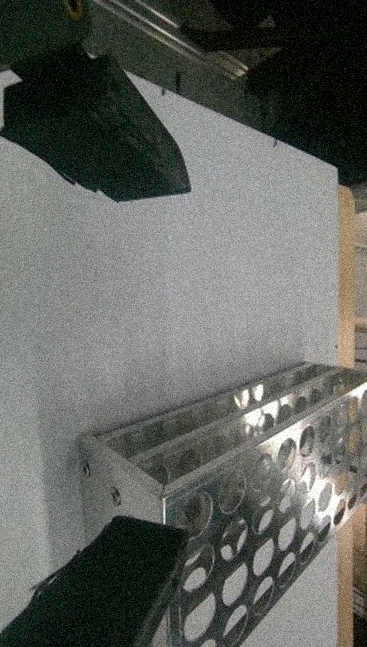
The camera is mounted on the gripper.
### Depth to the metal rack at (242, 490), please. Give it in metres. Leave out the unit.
0.157

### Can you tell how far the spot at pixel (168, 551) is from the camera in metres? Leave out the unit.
0.083

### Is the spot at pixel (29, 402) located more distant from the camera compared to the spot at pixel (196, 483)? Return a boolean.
true

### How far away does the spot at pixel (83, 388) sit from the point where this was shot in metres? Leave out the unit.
0.180

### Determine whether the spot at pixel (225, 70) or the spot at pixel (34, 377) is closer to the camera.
spot at pixel (34, 377)

